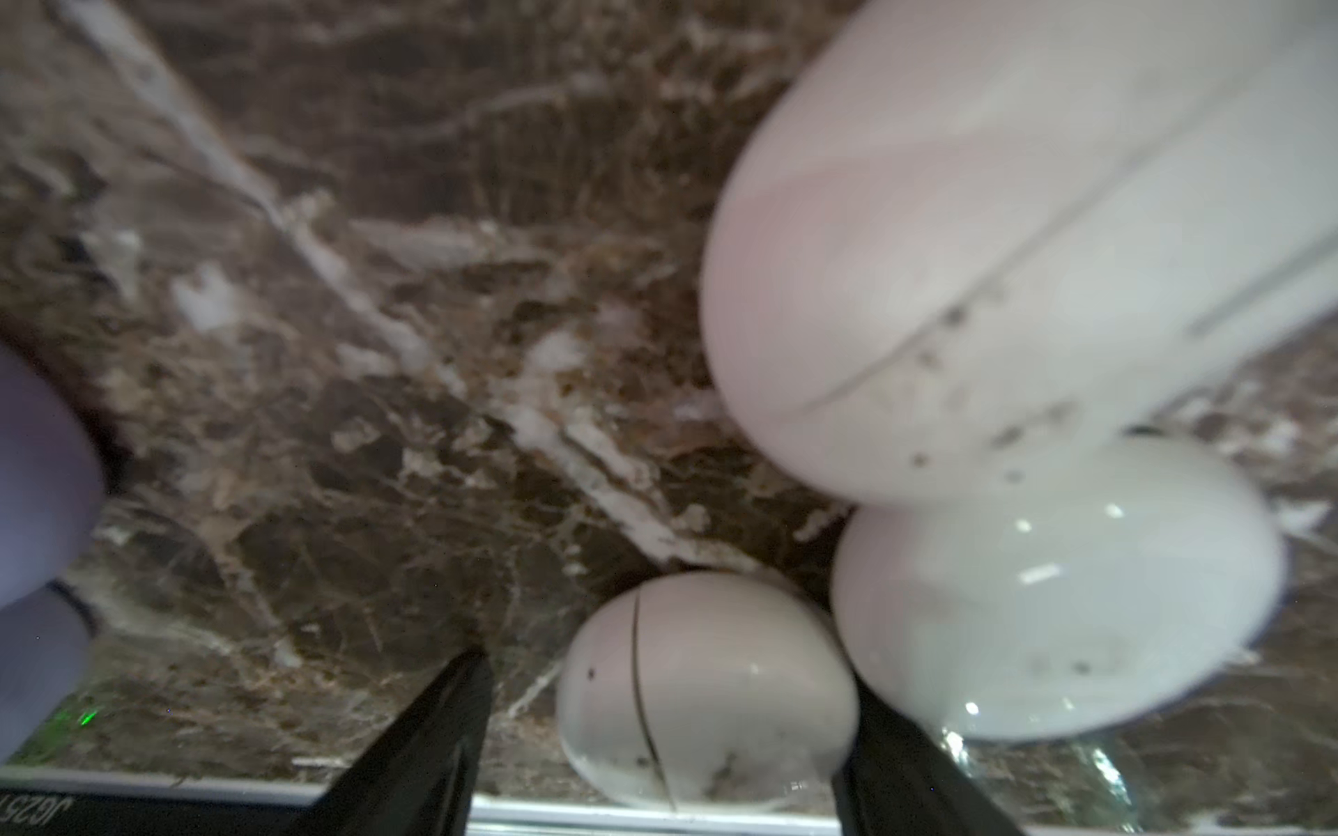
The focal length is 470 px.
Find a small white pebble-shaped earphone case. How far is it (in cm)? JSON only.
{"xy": [705, 687], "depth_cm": 6.4}
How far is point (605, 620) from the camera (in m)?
0.071
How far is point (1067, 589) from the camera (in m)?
0.049
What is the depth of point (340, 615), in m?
0.087
